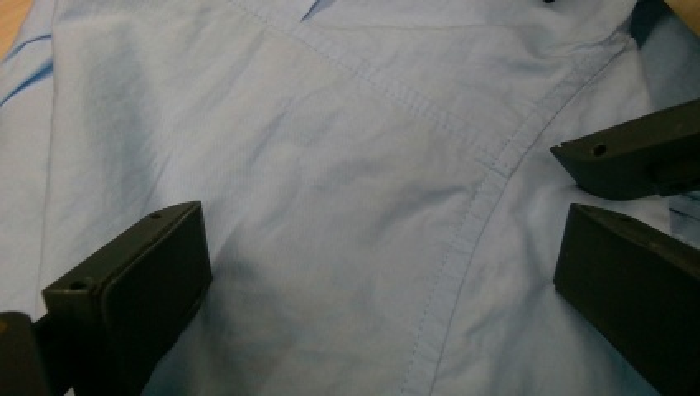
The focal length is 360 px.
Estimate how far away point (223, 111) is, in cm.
12.7
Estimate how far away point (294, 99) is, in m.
0.125
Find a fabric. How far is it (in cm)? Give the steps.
Pixel: (355, 121)
Opposite edges: (9, 197), (591, 197)
Apparent span = 591 − 9 = 582 px
Real span ≈ 18.0 cm
Distance = focal length × real span / apparent span = 360 × 18.0 / 582 = 11.1 cm
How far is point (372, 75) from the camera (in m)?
0.129
